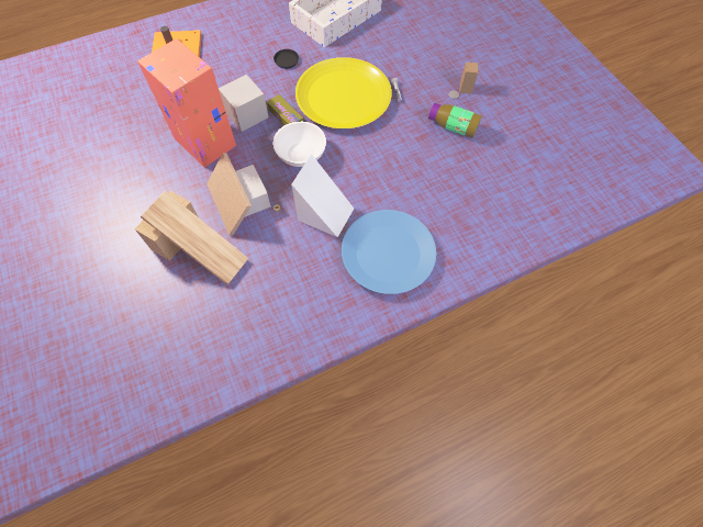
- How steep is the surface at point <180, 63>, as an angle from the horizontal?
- 0°.
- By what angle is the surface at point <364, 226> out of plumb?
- 66°.
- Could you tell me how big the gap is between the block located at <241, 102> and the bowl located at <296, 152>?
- 0.06 m.
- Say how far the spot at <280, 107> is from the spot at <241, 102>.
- 0.08 m.
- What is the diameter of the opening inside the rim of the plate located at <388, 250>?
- 0.15 m.
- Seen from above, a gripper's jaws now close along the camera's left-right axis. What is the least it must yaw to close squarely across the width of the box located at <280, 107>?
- 40°.
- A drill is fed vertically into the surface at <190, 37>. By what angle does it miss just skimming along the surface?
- 90°.
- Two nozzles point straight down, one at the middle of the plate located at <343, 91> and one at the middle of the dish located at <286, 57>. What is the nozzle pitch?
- 0.15 m.
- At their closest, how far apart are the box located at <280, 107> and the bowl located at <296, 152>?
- 0.01 m.
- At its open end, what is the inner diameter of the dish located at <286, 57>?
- 0.05 m.
